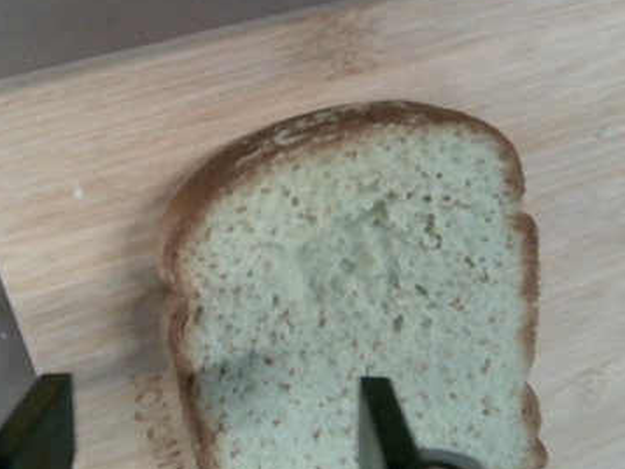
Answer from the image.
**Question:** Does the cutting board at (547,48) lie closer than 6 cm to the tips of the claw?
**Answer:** No.

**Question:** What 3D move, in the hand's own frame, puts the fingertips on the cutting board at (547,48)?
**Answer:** Right by 9.3 cm; up by 8.8 cm; forward by 4.2 cm.

